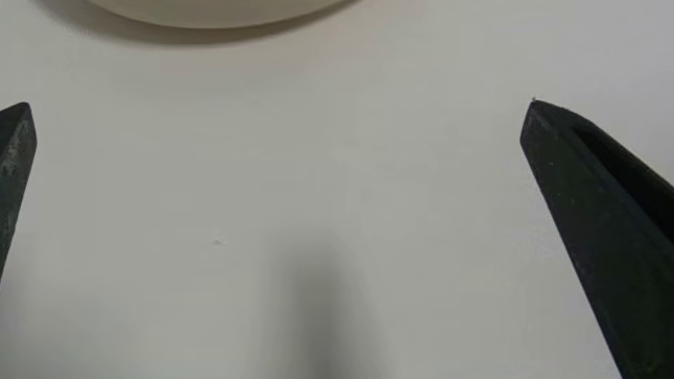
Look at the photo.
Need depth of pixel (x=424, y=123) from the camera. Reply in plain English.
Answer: In this image, the depth of pixel (x=424, y=123) is roughly 10.0 in.
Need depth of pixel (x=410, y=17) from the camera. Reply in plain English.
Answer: In this image, the depth of pixel (x=410, y=17) is roughly 11.2 in.
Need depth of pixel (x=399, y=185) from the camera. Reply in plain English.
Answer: In this image, the depth of pixel (x=399, y=185) is roughly 9.5 in.
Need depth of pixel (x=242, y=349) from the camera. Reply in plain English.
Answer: In this image, the depth of pixel (x=242, y=349) is roughly 8.3 in.
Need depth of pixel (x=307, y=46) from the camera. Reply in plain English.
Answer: In this image, the depth of pixel (x=307, y=46) is roughly 10.9 in.
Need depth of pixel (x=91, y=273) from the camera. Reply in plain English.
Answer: In this image, the depth of pixel (x=91, y=273) is roughly 8.9 in.
